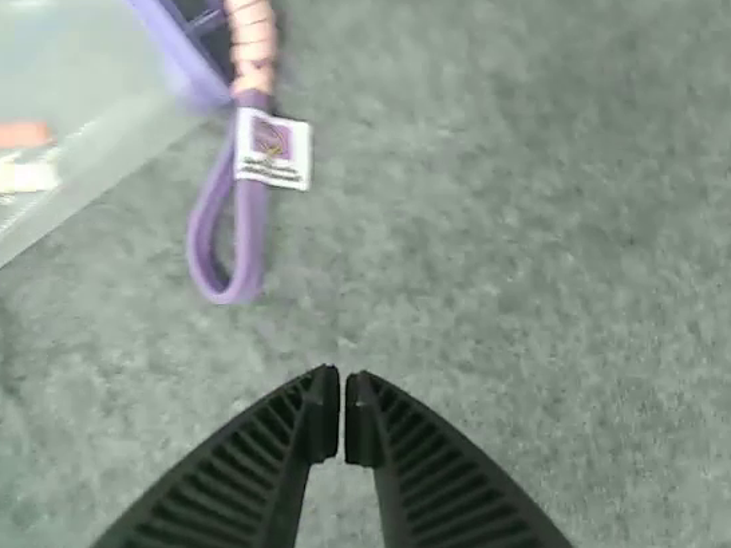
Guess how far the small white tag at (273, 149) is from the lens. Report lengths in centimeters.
25.1
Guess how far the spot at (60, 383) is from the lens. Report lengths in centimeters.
26.8
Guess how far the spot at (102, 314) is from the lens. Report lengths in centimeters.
26.4
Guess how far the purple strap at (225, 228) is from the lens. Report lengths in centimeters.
25.6
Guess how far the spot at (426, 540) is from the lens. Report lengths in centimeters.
8.3
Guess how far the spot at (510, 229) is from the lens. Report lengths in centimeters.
24.4
